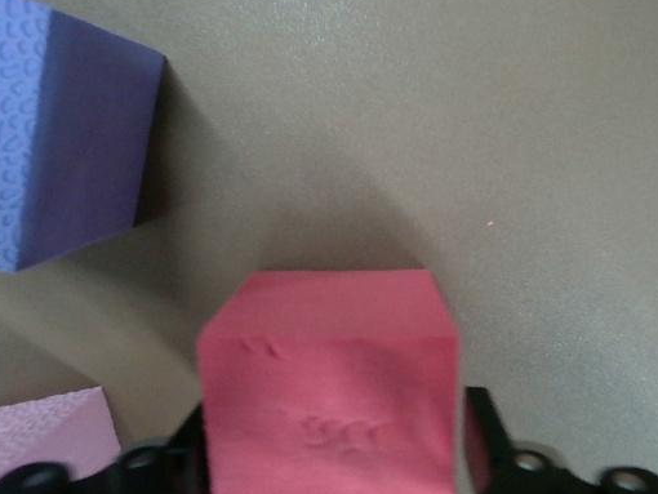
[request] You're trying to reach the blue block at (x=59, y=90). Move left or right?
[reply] Left for the blue block at (x=59, y=90).
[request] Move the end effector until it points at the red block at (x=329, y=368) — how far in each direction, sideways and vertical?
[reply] Just 0.1 cm left and 3.6 cm up.
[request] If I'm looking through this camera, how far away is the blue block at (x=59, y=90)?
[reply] Depth: 11.2 cm.
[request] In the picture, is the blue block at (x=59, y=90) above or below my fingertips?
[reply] The blue block at (x=59, y=90) appears above the fingertips in the picture.
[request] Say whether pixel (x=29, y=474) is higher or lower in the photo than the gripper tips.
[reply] In the photo, pixel (x=29, y=474) appears lower than the gripper tips.
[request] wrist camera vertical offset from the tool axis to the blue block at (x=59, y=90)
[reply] A correction of 9.9 cm up.
